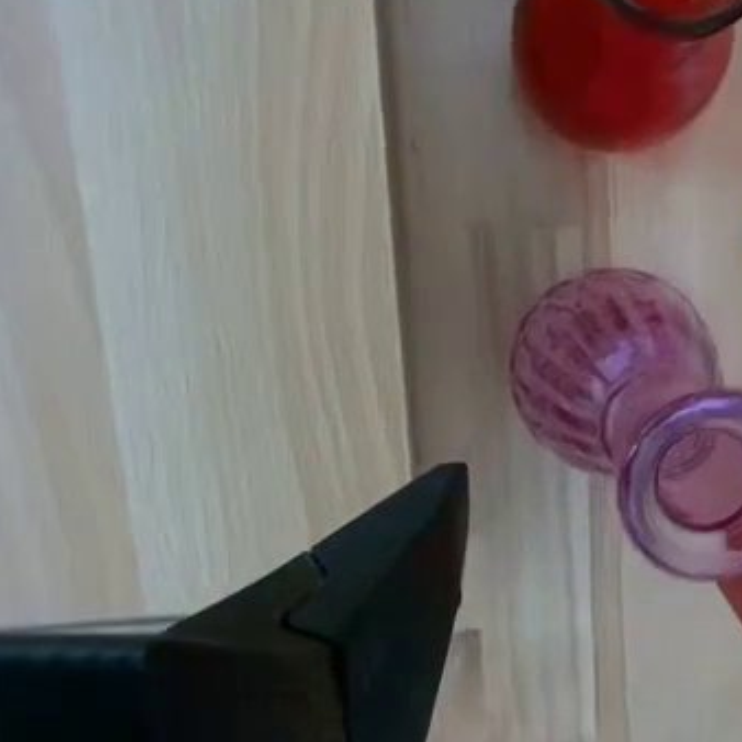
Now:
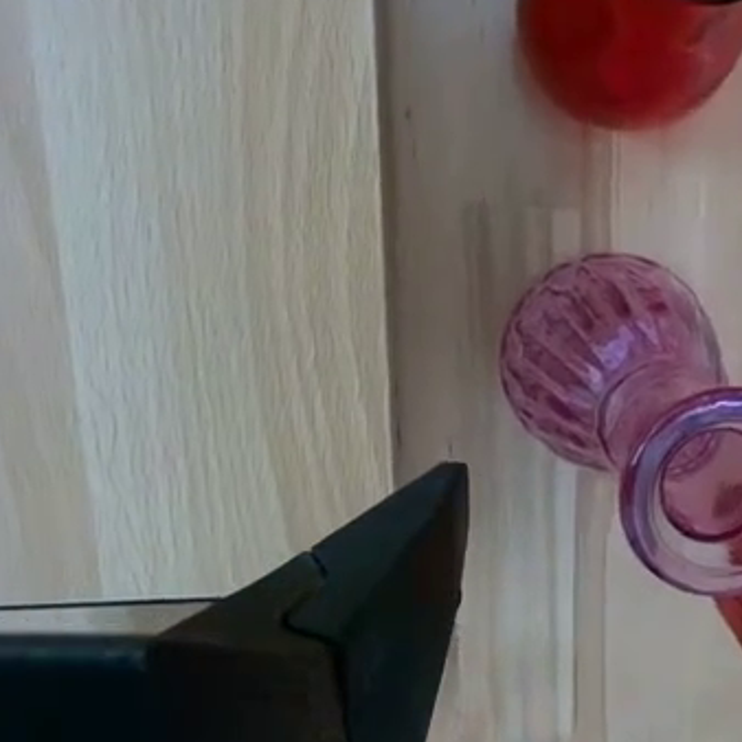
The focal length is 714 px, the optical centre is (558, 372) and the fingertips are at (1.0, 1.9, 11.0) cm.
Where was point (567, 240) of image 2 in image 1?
[570, 257]
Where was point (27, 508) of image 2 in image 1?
[73, 532]
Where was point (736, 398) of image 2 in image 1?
[719, 399]
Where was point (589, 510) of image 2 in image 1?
[602, 513]
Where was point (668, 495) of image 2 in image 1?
[664, 490]
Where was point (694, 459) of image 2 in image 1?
[691, 459]
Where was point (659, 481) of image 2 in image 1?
[653, 478]
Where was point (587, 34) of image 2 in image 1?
[577, 68]
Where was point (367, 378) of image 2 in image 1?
[385, 394]
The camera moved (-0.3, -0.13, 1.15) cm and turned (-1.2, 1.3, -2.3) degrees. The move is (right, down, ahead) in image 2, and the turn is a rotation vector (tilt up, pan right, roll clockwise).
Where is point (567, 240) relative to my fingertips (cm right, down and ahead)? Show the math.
In image 1: (570, 257)
Lens distortion: small
Corrected for the turn = (570, 257) rotated by (1.2, -1.3, 2.3) degrees = (559, 242)
Parallax in x = 559 - 567 = -8 px, too small to triangulate
Depth by eye: about 24.5 cm
Right of the camera = (x - centre x) * depth / focal length = (567 - 558) * 24.5 / 714 = 0.3 cm
Down from the camera = (y - centre y) * depth / focal length = (240 - 372) * 24.5 / 714 = -4.5 cm
Offset = (right, down, depth) - fingertips = (0.3, -4.5, 24.5) - (1.0, 1.9, 11.0) = (-0.7, -6.4, 13.5) cm
If I closed now, would that point be between the fingertips? no
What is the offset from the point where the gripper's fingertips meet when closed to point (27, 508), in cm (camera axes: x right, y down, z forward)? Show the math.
In image 1: (73, 532)
Lens distortion: small
Corrected for the turn = (73, 532) rotated by (1.2, -1.3, 2.3) degrees = (45, 499)
Parallax in x = 45 - 27 = 18 px
Pixels from centre = 45 - 558 = -513 px
Depth = (focal length * move right - pixels from centre * move ahead) / parallax = (714 * (-0.3) - (-513) * 1.15) / 18 = (-214.2 - (-589.95)) / 18 = 375.75 / 18 = 20.9 cm
Right of the camera: about -15.8 cm
Down from the camera: about 4.0 cm
Offset = (right, down, depth) - fingertips = (-15.8, 4.0, 20.9) - (1.0, 1.9, 11.0) = (-16.8, 2.1, 9.9) cm
If I closed now, would that point be between the fingertips? no
